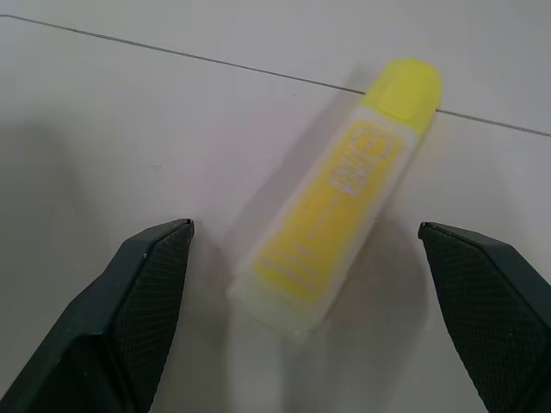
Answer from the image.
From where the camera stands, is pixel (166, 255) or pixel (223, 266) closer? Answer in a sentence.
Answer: Between pixel (166, 255) and pixel (223, 266), the one more in the foreground is pixel (166, 255).
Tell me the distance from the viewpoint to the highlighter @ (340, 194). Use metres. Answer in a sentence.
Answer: In this image, the depth of the highlighter @ (340, 194) is roughly 0.094 m.
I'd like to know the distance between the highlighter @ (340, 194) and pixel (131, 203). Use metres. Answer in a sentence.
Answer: Between the highlighter @ (340, 194) and pixel (131, 203), the distance is 0.064 m.
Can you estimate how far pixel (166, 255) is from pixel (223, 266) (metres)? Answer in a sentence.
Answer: The straight-line distance between pixel (223, 266) and pixel (166, 255) is 0.023 m.
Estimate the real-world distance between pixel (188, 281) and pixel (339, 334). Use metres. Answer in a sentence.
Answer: Pixel (188, 281) and pixel (339, 334) are 0.044 m apart.
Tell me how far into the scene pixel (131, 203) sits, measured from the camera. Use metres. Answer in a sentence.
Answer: The camera is separated from pixel (131, 203) by 0.106 m.
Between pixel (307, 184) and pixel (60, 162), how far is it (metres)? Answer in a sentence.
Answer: The straight-line distance between pixel (60, 162) and pixel (307, 184) is 0.082 m.
